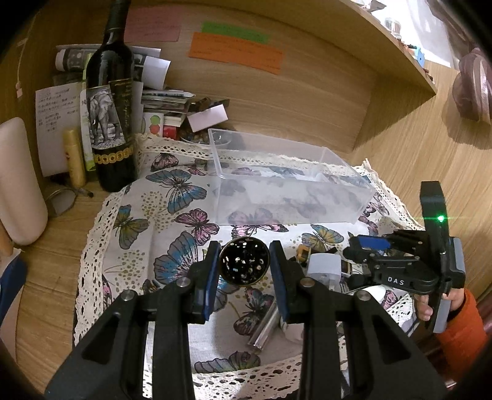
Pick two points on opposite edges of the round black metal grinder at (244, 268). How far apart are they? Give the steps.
Actual size ~ 3.1 cm
Opposite edges: (243, 236), (245, 286)
Apparent size = sqrt((245 - 243)**2 + (286 - 236)**2) = 50 px
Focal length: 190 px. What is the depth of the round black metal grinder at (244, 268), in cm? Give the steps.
Distance from the camera = focal length * actual size / apparent size = 190 * 3.1 / 50 = 11.8 cm
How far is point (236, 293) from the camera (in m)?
0.165
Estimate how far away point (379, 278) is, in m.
0.155
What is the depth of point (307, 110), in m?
0.436
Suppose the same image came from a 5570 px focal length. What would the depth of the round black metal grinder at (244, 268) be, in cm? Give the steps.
Distance from the camera = focal length * actual size / apparent size = 5570 * 3.1 / 50 = 345.3 cm
